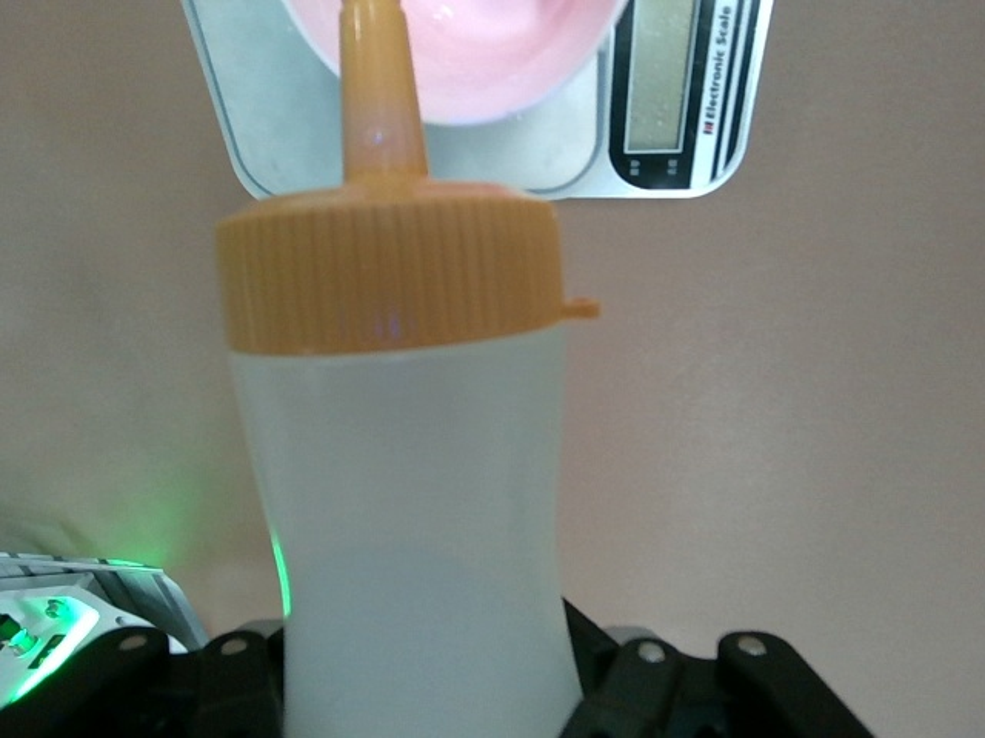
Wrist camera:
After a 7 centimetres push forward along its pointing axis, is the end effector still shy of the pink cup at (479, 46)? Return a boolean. False
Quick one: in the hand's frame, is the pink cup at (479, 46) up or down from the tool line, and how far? 0.163 metres up.
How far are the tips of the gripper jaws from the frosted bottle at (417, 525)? Roughly 0.073 metres.
